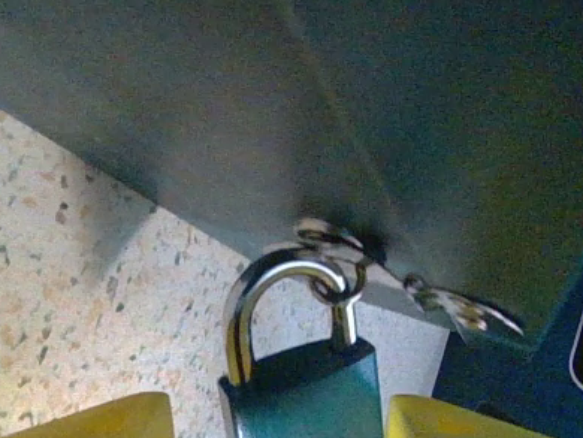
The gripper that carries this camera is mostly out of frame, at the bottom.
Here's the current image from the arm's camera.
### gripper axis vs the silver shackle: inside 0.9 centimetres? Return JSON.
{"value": false}

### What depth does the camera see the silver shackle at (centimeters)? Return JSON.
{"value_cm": 9.5}

